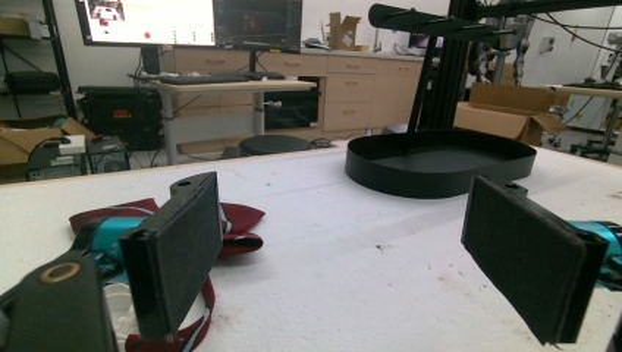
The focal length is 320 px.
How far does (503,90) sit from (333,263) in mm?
2240

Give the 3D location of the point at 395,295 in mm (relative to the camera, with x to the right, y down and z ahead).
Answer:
(52, 75, 198)

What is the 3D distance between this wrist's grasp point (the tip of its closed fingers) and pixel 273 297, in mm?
107

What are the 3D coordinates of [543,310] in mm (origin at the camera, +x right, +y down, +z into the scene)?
(51, 30, 70)

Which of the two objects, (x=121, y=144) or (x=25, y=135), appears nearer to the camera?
(x=121, y=144)

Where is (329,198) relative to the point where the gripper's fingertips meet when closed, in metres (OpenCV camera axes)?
(0.009, 0.016, 0.217)

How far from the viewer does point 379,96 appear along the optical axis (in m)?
3.231

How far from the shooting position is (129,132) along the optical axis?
2378 millimetres

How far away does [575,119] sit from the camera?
4098mm

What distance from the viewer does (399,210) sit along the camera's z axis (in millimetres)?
314

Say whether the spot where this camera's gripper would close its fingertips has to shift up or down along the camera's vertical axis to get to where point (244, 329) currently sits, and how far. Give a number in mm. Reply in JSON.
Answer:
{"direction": "down", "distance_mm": 74}

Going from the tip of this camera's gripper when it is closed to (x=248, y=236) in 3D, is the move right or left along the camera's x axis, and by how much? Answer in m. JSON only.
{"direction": "left", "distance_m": 0.051}

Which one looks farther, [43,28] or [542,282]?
[43,28]

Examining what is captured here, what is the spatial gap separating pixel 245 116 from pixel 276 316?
193.2cm

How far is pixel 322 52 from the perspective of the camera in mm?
2769

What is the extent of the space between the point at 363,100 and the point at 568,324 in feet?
10.576

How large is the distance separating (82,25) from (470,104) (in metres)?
2.210

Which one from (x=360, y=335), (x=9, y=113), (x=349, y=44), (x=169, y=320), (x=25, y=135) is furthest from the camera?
(x=349, y=44)

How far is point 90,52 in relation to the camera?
2499mm

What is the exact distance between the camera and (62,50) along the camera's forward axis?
91.60 inches

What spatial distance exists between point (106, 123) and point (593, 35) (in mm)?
5483

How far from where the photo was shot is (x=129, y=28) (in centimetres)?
140.7

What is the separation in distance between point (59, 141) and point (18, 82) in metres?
1.298

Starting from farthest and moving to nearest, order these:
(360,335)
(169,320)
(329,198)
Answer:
(329,198), (360,335), (169,320)

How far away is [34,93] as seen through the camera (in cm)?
220.5

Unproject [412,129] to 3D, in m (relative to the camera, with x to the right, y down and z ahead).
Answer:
(0.155, -0.071, 0.486)

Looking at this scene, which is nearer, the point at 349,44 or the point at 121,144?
the point at 121,144
